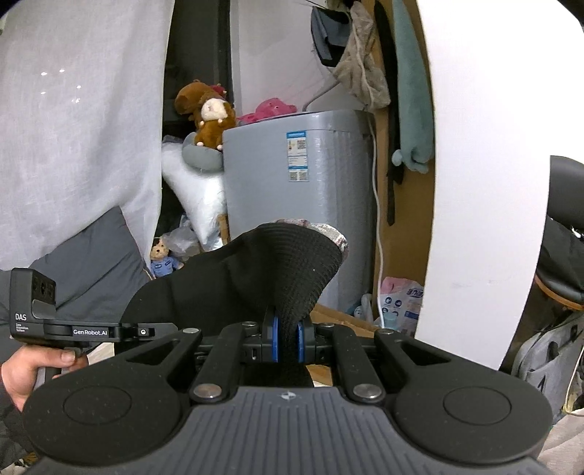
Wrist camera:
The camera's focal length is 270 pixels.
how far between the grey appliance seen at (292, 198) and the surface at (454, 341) Roughly 58.5cm in a straight line.
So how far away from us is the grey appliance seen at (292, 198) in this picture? Maybe 79.5cm.
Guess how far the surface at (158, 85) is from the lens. Roughly 93.7cm.
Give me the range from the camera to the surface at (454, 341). Depth: 50.0cm.
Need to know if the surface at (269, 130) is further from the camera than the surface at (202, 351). yes
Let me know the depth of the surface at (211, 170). Roughly 97.6cm.
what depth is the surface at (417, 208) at I'd say 77.4cm.
